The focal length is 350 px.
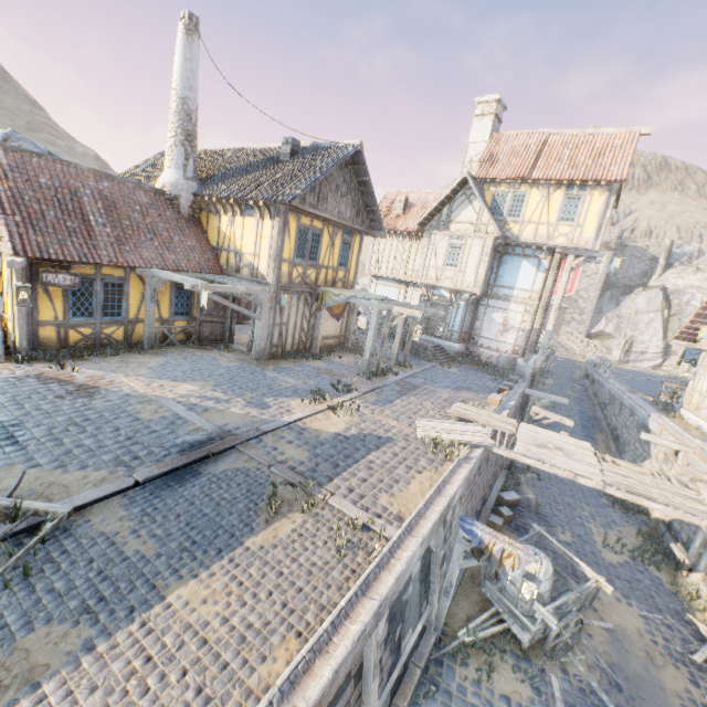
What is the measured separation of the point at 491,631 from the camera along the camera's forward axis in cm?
761

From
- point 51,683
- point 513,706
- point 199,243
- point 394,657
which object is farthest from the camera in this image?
point 199,243

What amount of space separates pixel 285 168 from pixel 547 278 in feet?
48.3

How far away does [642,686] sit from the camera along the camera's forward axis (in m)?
7.49

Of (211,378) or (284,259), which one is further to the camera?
(284,259)

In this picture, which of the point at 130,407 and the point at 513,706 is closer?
the point at 513,706

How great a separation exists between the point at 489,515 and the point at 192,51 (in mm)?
20260

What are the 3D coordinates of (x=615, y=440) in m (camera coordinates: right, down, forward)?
(14.07, 4.65, 18.95)

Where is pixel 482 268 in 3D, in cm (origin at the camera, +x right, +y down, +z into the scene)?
(695, -456, 1909)

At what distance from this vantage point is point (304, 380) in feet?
41.3

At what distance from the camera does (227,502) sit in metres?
5.99

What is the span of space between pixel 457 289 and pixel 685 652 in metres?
16.0

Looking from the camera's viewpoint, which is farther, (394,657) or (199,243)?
(199,243)

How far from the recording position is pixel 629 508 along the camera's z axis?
14.1 meters

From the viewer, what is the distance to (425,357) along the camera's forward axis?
18938mm

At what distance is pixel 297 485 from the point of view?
6508 millimetres

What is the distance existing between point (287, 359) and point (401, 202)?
14939 millimetres

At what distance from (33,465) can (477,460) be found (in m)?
9.14

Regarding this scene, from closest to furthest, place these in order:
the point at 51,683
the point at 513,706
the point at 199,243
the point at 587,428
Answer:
the point at 51,683 < the point at 513,706 < the point at 199,243 < the point at 587,428

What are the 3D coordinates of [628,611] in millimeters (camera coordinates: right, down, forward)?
(7250, 6812, 9336)

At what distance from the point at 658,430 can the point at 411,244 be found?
51.7 feet

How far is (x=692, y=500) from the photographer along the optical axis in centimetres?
838

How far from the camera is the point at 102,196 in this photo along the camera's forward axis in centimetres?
1194
